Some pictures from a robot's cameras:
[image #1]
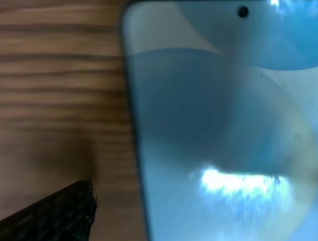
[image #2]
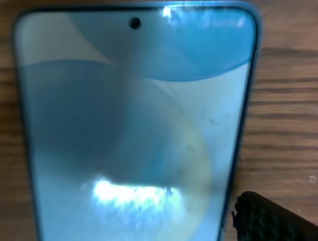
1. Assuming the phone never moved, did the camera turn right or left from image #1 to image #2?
Right
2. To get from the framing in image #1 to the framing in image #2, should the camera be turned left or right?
Right
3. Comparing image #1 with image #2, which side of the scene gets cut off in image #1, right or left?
Right
